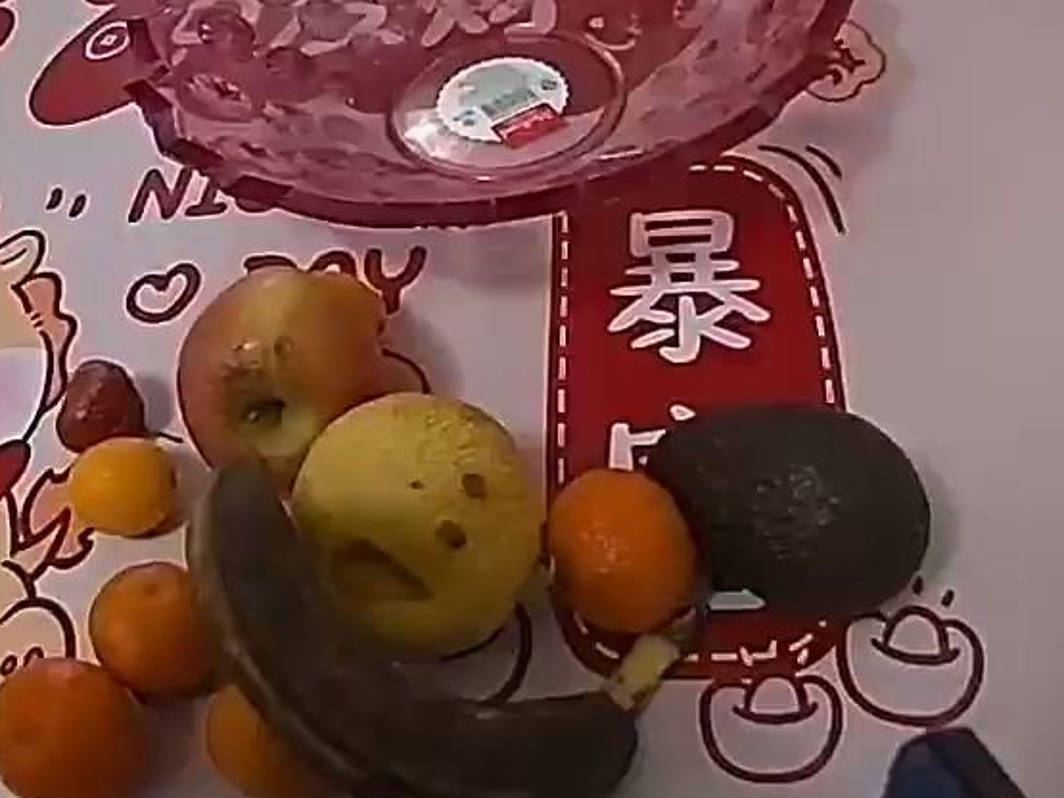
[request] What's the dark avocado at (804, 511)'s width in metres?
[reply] 0.060 m
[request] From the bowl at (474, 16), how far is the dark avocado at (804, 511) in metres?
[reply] 0.312 m
